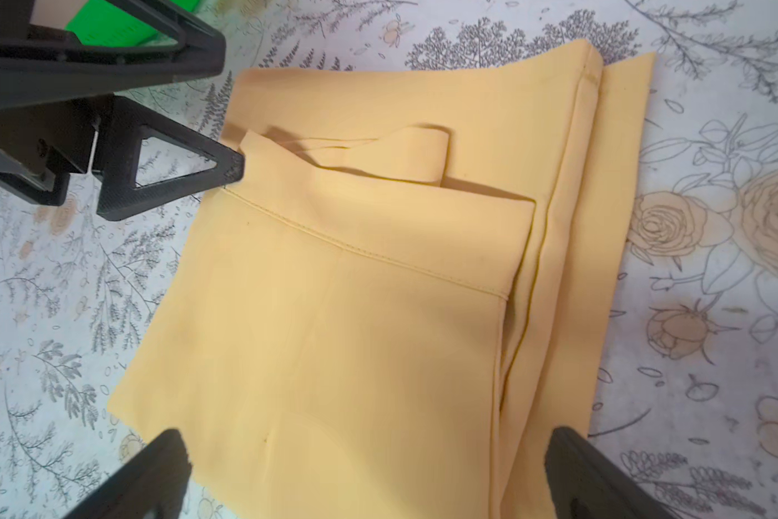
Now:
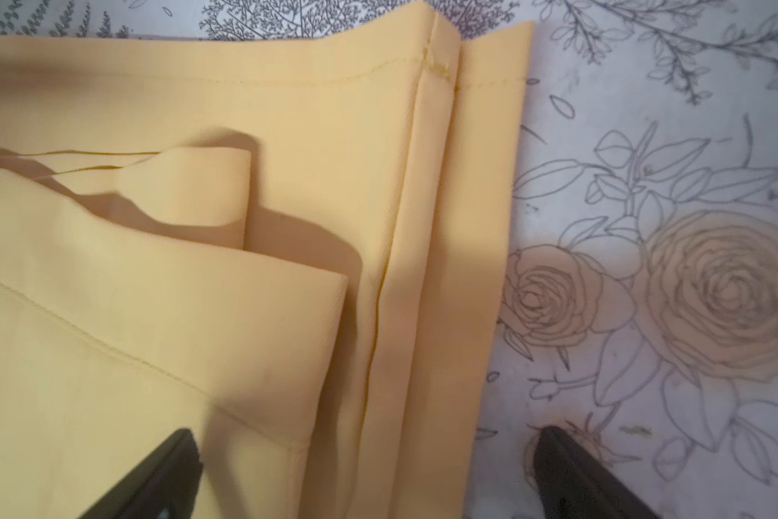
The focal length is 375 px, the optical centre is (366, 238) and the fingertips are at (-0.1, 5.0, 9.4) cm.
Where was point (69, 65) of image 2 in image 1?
[316, 85]
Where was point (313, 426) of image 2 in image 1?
[510, 289]
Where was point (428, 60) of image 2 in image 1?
[586, 71]
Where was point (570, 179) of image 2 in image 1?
[681, 150]
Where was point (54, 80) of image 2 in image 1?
[304, 95]
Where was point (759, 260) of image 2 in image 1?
out of view
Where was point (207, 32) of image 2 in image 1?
[410, 67]
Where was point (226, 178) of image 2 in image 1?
[435, 147]
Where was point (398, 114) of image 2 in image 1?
[564, 101]
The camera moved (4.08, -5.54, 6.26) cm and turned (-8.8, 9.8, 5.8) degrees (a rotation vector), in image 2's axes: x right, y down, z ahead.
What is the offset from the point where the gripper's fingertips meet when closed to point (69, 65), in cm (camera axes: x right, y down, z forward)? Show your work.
Same point in image 1: (316, 85)
Lens distortion: small
Corrected for the turn = (316, 85) rotated by (8.8, -9.8, -5.8) degrees = (221, 14)
Shift in x = 221 - 69 = 152 px
Pixels from centre = 221 - 366 = -145 px
Depth = (focal length × move right - pixels from centre × move ahead) / shift = (375 × 4.08 - (-145) × 6.26) / 152 = (1530 - (-907.7)) / 152 = 2437.7 / 152 = 16.0 cm
Right of the camera ≈ -12.7 cm
Down from the camera ≈ -7.0 cm
From the fingertips = (right, down, depth) - fingertips = (-12.7, -7.0, 16.0) - (-0.1, 5.0, 9.4) = (-12.6, -12.0, 6.6) cm
Would closing now pinch that exact spot? no
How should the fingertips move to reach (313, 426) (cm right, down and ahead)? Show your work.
Same point in image 1: (510, 289)
Lens distortion: small
Corrected for the turn = (510, 289) rotated by (8.8, -9.8, -5.8) degrees = (441, 219)
Shift in y = 219 - 426 = -207 px
Pixels from centre = 219 - 238 = -19 px
Depth = (focal length × move down - pixels from centre × move ahead) / shift = (375 × (-5.54) - (-19) × 6.26) / (-207) = (-2077.5 - (-118.94)) / (-207) = -1958.56 / (-207) = 9.5 cm
Right of the camera ≈ -1.3 cm
Down from the camera ≈ 4.4 cm
From the fingertips = (right, down, depth) - fingertips = (-1.3, 4.4, 9.5) - (-0.1, 5.0, 9.4) = (-1.2, -0.6, 0.1) cm
Would closing now pinch that exact spot? yes
